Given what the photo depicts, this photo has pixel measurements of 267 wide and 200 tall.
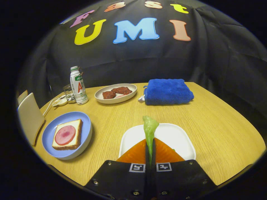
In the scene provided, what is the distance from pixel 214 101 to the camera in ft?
0.978

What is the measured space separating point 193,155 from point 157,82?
13.48 inches

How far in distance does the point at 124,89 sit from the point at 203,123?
0.410 metres

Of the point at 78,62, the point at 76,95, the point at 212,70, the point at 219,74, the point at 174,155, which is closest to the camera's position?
the point at 174,155

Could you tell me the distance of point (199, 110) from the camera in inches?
10.48

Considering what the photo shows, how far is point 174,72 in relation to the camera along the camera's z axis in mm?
661

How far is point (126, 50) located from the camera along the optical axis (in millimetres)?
612

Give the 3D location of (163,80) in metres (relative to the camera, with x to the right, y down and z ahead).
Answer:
(0.127, -0.098, 0.380)

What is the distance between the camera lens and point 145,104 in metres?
0.359

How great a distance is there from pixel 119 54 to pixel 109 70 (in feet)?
0.525

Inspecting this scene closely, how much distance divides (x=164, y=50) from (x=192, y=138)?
70.7 cm

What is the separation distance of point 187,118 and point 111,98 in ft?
1.098

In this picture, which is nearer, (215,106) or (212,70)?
(215,106)

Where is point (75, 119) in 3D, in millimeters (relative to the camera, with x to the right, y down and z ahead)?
(-219, 78, 276)

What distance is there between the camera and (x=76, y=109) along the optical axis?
383 mm

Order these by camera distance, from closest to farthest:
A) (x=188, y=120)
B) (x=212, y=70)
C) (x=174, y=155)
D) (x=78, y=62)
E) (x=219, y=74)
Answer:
(x=174, y=155) < (x=188, y=120) < (x=219, y=74) < (x=212, y=70) < (x=78, y=62)

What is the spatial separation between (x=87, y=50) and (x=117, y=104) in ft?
2.151

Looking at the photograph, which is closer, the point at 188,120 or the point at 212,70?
the point at 188,120

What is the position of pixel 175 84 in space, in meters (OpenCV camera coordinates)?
(0.164, -0.071, 0.331)

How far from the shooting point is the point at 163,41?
1.797ft

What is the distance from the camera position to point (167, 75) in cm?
68.0

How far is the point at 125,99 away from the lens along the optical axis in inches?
15.28

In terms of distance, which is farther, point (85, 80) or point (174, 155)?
point (85, 80)
